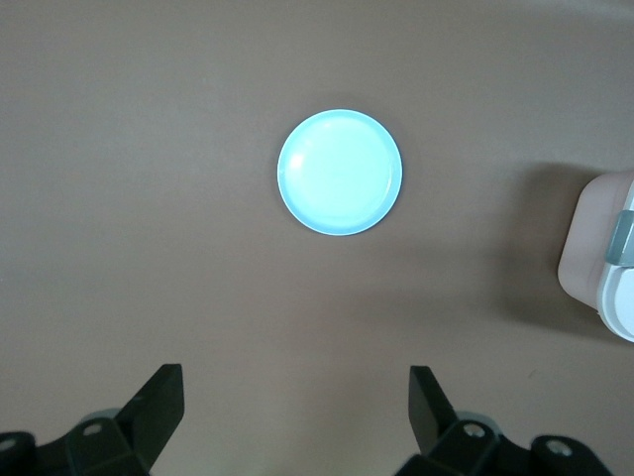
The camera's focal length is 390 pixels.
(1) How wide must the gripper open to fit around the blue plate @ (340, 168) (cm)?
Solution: 18.6 cm wide.
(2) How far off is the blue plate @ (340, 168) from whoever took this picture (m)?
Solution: Looks like 0.585 m.
